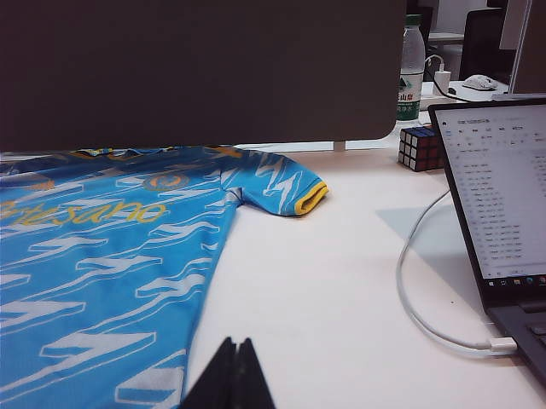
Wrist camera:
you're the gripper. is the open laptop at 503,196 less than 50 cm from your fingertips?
Yes.

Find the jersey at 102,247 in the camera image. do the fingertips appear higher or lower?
Lower.

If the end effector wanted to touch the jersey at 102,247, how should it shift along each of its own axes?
Left 20.5 cm; down 20.4 cm; forward 29.9 cm.

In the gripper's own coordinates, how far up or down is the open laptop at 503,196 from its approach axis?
Down 10.4 cm.

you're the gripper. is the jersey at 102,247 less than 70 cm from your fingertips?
Yes.

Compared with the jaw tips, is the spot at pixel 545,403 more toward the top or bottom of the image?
Bottom.

